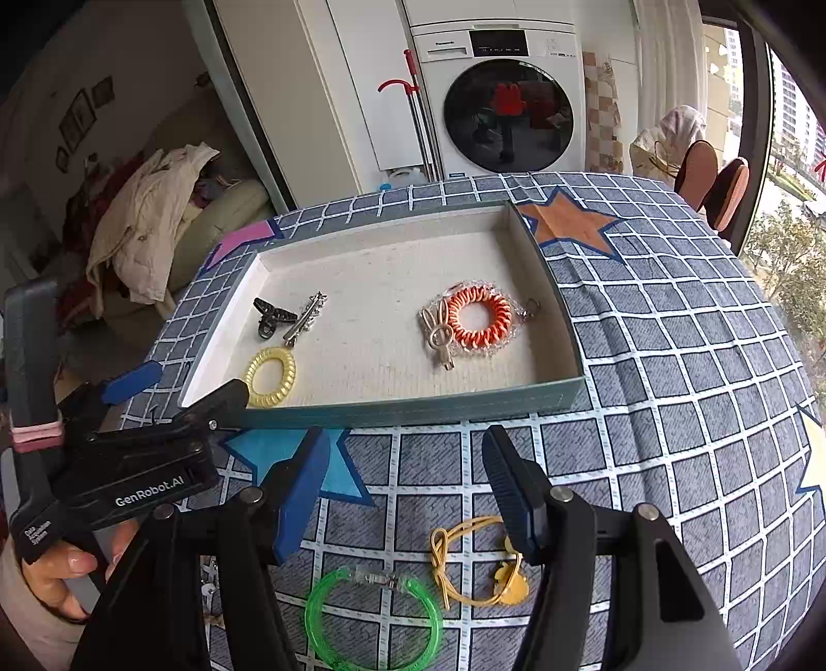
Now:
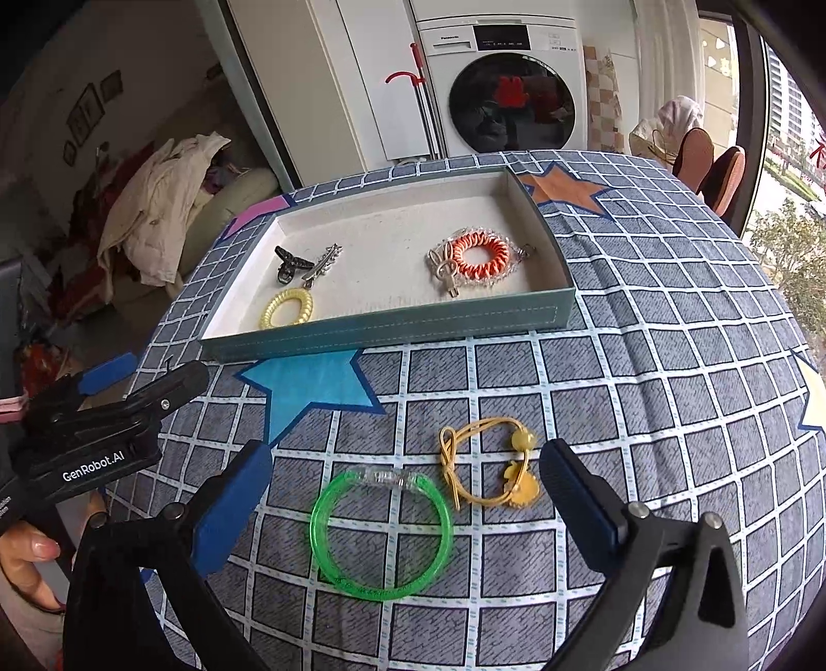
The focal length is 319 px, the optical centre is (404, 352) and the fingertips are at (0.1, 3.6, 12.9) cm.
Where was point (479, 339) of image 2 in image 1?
[475, 423]
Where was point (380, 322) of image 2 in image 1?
[367, 410]
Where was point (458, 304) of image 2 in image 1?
[453, 398]
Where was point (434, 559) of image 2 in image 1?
[424, 648]
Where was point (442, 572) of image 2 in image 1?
[432, 659]
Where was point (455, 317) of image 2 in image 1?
[449, 407]
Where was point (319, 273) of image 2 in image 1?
[302, 329]
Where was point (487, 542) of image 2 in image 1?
[475, 634]
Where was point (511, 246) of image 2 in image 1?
[514, 306]
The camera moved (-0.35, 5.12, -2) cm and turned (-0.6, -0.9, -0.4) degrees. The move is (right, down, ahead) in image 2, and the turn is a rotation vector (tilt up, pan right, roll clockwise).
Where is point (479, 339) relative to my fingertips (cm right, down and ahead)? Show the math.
Same point in image 1: (475, 423)
Lens distortion: small
With the camera's turn undone = (475, 423) rotated by (0.6, 0.9, 0.4) degrees = (480, 420)
Shift in y = 420 − 339 = 81 px
Pixels from centre = 420 − 352 = 68 px
Depth = (focal length × move down − pixels from centre × move ahead) ÷ shift = (319 × 5.12 − 68 × (-2)) ÷ 81 = (1633.28 − (-136)) ÷ 81 = 1769.28 ÷ 81 = 21.8 cm
Right of the camera ≈ 5.3 cm
Down from the camera ≈ -0.9 cm
Offset = (right, down, depth) − fingertips = (5.3, -0.9, 21.8) − (0.1, 3.6, 12.9) = (5.2, -4.5, 8.9) cm
Between the fingers? no
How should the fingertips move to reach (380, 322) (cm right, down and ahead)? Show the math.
Same point in image 1: (367, 410)
Lens distortion: small
With the camera's turn undone = (367, 410) rotated by (0.6, 0.9, 0.4) degrees = (372, 406)
Shift in y = 406 − 322 = 84 px
Pixels from centre = 406 − 352 = 54 px
Depth = (focal length × move down − pixels from centre × move ahead) ÷ shift = (319 × 5.12 − 54 × (-2)) ÷ 84 = (1633.28 − (-108)) ÷ 84 = 1741.28 ÷ 84 = 20.7 cm
Right of the camera = (x − centre x) × depth ÷ focal length = (380 − 404) × 20.7 ÷ 319 = -1.6 cm
Down from the camera = (y − centre y) × depth ÷ focal length = (322 − 352) × 20.7 ÷ 319 = -1.9 cm
Offset = (right, down, depth) − fingertips = (-1.6, -1.9, 20.7) − (0.1, 3.6, 12.9) = (-1.7, -5.5, 7.8) cm
Between the fingers? no
